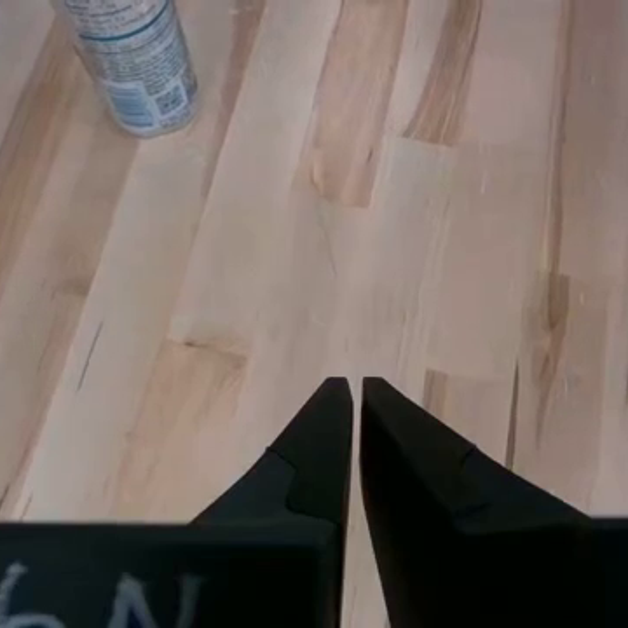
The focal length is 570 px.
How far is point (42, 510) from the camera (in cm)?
26.3
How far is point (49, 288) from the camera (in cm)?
29.5
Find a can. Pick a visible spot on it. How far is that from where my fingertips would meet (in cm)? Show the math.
Where the fingertips would meet: pixel (362, 406), depth ~ 10.9 cm
Can: pixel (131, 46), depth ~ 25.5 cm
Forward = object depth - fingertip depth = 25.5 - 10.9 = 14.6 cm
Right of the fingertips ~ -9.0 cm
Down from the fingertips ~ -13.8 cm
Distance = sqrt(forward**2 + right**2 + down**2) = sqrt(14.6**2 + (-9.0)**2 + (-13.8)**2) = 22.0 cm
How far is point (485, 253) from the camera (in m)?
0.299
